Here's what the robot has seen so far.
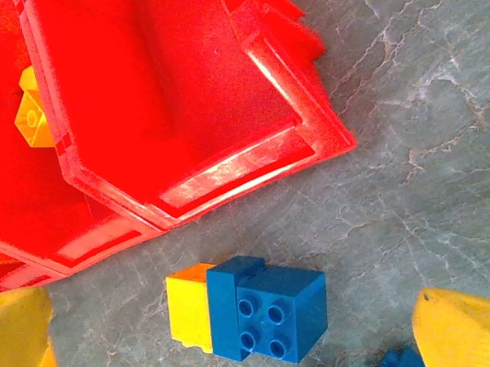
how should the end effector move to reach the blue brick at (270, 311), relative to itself Right: 1.7 cm / down: 5.8 cm / forward: 5.1 cm
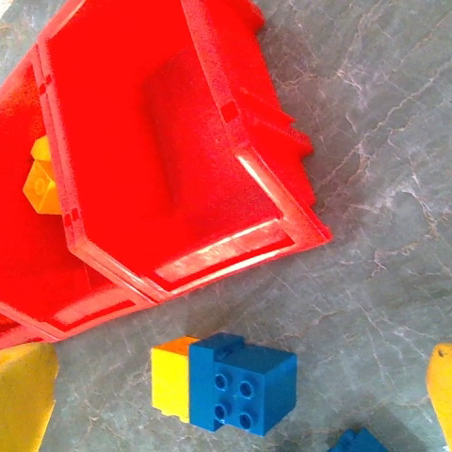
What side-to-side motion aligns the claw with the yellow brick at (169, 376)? Left: 4.5 cm
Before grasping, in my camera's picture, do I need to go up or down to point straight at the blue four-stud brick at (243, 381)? Down
